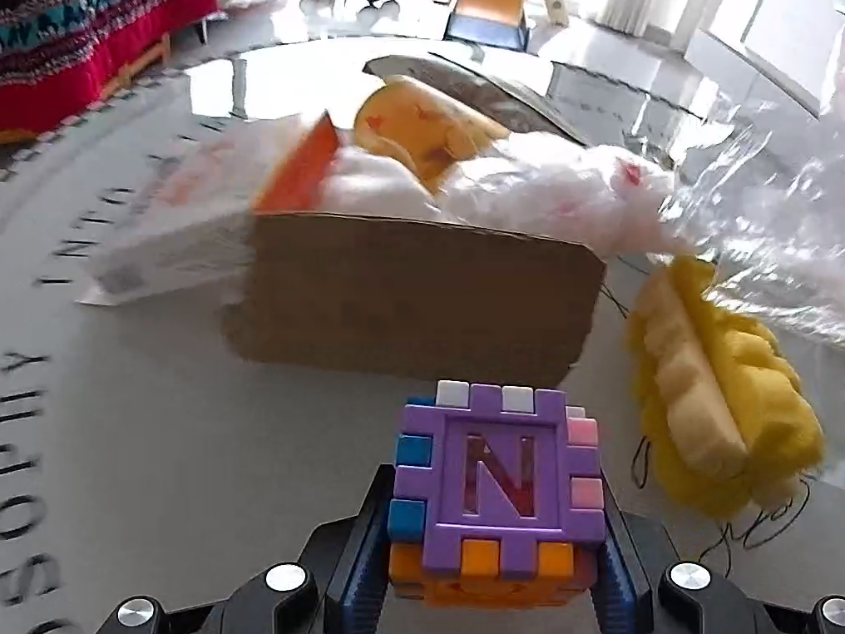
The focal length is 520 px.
Prompt: Turning the picture 90 degrees anticlockwise into portrait, which half would hold the yellow sponge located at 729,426, the bottom or top?
Response: top

Prompt: From the camera's view, which way should the yellow sponge be slid if it is meant to get closer to the foam puzzle cube located at 494,517 sideways: right or left?
Response: left

